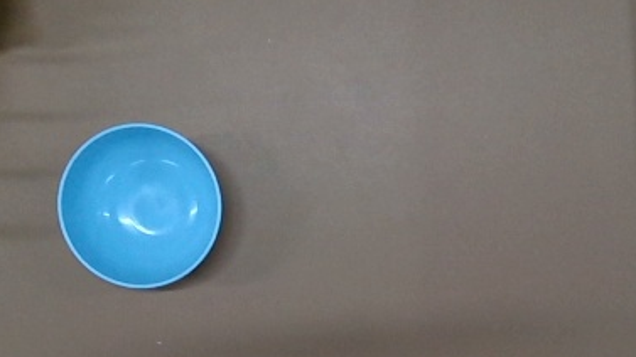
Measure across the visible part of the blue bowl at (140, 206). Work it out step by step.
Physical span ≈ 13.7 cm
Edge pixels: (140, 123), (140, 288)
Span in the image = 288 - 123 = 165 px
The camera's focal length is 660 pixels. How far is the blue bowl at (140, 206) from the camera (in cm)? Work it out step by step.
Depth = focal length × physical span / span in the image = 660 × 13.7 / 165 = 54.8 cm
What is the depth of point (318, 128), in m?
0.57
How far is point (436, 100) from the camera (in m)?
0.57
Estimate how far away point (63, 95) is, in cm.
57.3
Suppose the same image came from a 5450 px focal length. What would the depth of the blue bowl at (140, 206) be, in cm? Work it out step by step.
Depth = focal length × physical span / span in the image = 5450 × 13.7 / 165 = 452.5 cm
